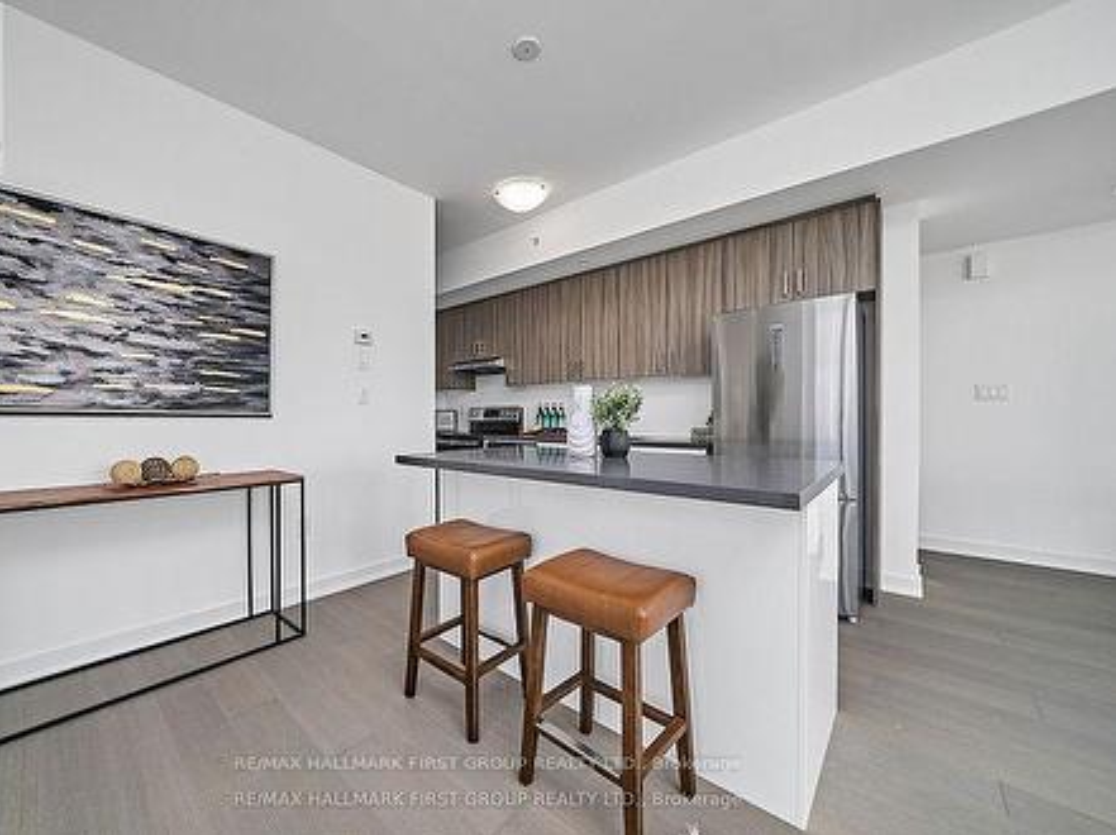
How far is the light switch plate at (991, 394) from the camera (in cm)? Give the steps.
Opposite edges: (972, 393), (1010, 393)
Real span ≈ 30.0 cm
Span in the image = 1010 - 972 = 38 px
Focal length ≈ 480 px
Depth = focal length * real span / span in the image = 480 * 30.0 / 38 = 378.9 cm
